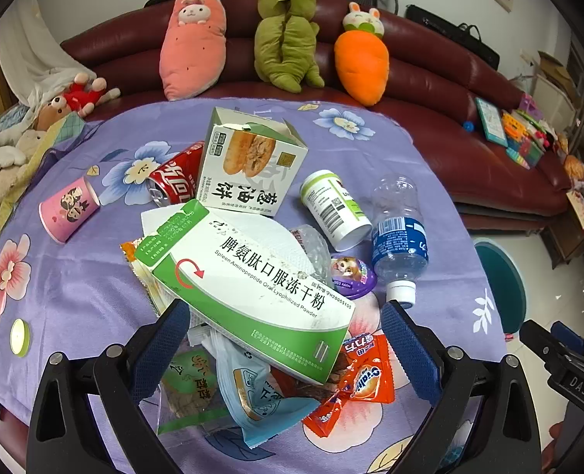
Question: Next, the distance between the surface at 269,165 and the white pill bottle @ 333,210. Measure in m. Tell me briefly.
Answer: Close to 0.08m.

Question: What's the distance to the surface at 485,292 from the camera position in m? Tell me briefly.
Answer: Around 0.25m.

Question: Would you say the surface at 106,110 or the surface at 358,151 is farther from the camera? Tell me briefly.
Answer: The surface at 106,110, by depth.

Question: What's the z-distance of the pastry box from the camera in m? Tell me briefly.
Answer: The pastry box sits about 0.22m away.

